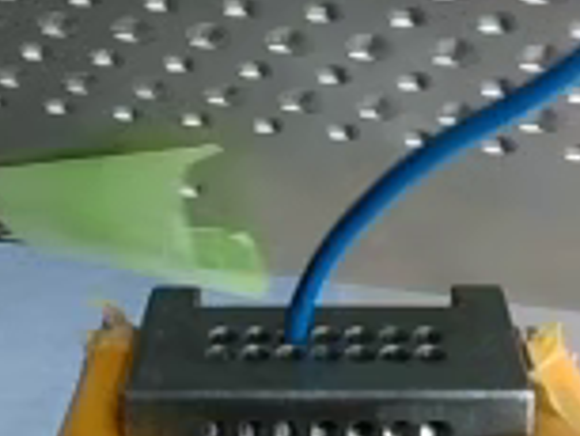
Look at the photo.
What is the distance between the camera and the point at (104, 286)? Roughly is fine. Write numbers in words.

Forty-three centimetres

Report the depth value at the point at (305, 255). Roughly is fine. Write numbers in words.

Thirty-four centimetres

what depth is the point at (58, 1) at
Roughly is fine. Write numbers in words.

Twenty-nine centimetres

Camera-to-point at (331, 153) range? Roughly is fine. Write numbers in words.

Thirty-one centimetres

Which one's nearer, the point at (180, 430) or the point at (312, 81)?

The point at (180, 430)

